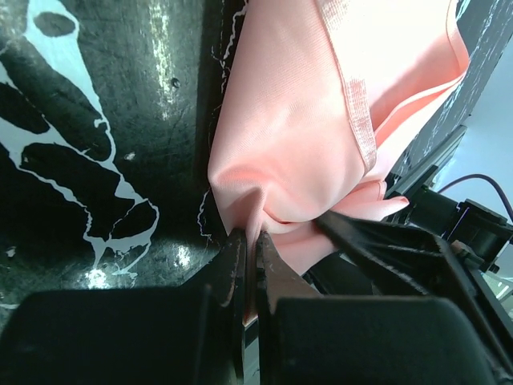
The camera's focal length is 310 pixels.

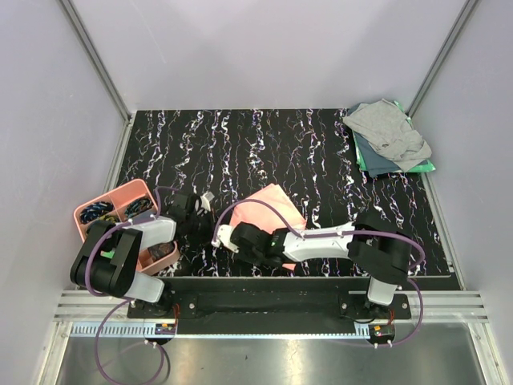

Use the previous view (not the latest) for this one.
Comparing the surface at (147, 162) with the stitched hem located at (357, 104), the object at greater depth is the stitched hem located at (357, 104).
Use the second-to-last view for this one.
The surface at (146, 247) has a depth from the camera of 11.8 centimetres.
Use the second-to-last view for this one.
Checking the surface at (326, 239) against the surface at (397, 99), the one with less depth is the surface at (326, 239).
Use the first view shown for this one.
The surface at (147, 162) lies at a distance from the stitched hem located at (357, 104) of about 10.0 centimetres.
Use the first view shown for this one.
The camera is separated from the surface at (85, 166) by 8.5 centimetres.
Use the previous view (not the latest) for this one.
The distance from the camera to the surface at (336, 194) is 17.4 centimetres.
